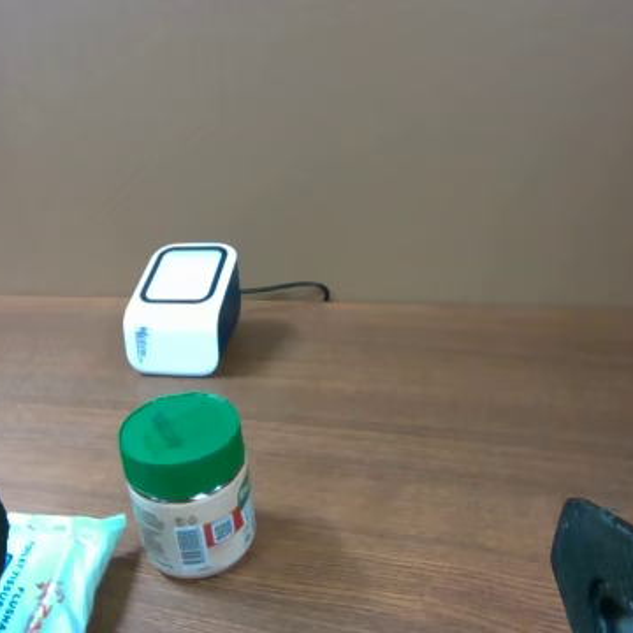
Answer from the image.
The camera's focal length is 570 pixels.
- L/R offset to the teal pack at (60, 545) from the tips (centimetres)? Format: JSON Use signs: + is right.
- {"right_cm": -12.0}
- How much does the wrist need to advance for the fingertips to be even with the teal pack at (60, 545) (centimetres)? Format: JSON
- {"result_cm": 15.5}
